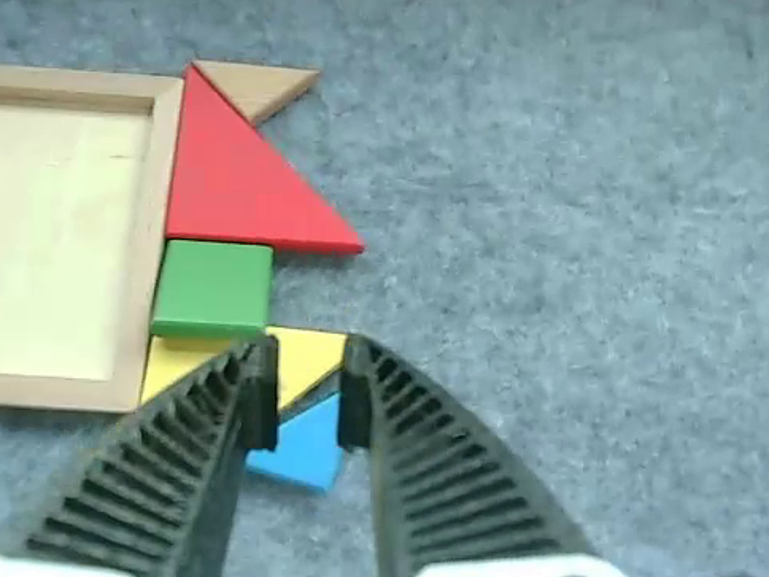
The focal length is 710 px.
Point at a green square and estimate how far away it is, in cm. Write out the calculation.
Pixel: (213, 283)
Edges: (157, 286), (268, 294)
Apparent size = √((268 - 157)² + (294 - 286)²) = 111 px
Physical size ≈ 3.4 cm
Depth = focal length · physical size / apparent size = 710 · 3.4 / 111 = 21.7 cm
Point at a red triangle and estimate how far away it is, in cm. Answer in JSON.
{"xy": [237, 194], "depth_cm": 24.1}
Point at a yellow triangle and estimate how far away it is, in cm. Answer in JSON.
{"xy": [309, 353], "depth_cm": 22.3}
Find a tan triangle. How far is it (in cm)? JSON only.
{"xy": [259, 91], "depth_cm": 25.7}
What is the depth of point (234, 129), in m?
0.251
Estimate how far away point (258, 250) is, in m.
0.233
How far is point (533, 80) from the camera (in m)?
0.275
